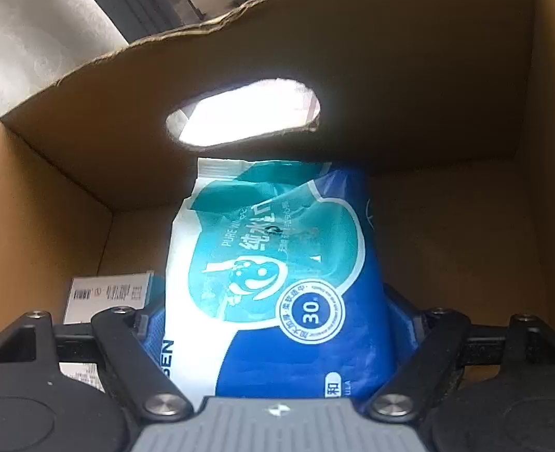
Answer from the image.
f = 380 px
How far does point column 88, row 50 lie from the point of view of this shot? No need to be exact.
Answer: Point column 88, row 50 sits about 58 cm away.
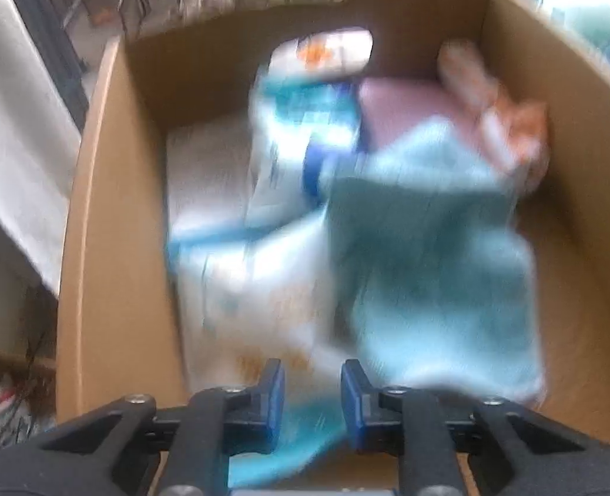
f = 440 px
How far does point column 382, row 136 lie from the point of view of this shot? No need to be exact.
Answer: Point column 382, row 136 sits about 30 cm away.
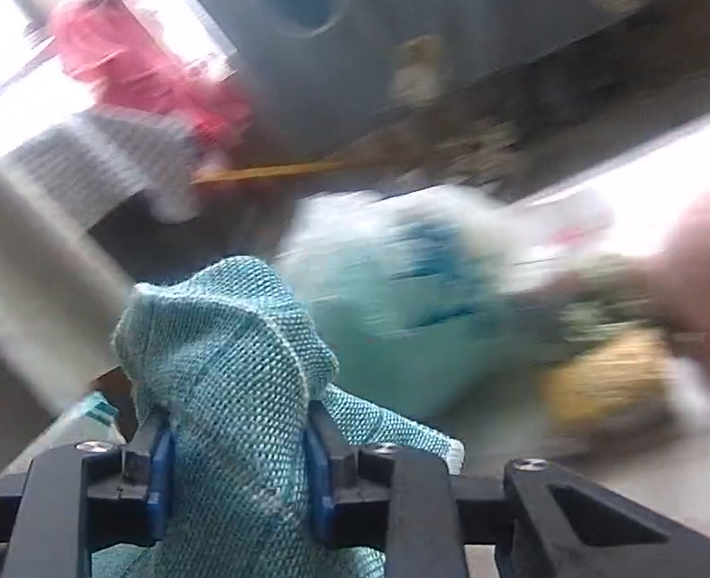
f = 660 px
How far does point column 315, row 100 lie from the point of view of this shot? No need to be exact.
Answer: Point column 315, row 100 sits about 183 cm away.
